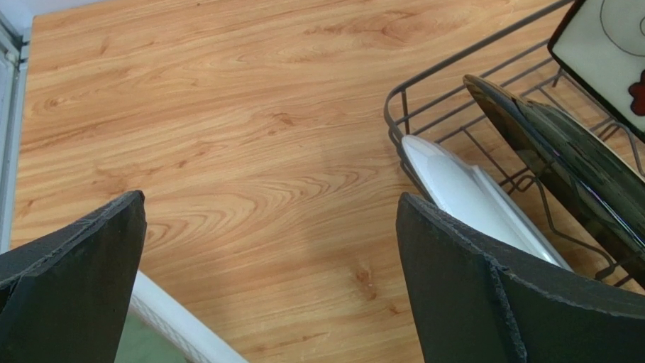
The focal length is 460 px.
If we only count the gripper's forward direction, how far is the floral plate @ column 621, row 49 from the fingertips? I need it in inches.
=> 7.0 in
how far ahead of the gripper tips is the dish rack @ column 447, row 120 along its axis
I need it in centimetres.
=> 23.6 cm
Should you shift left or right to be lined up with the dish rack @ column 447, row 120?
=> Right
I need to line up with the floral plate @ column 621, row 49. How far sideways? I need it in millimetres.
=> 241 mm to the right
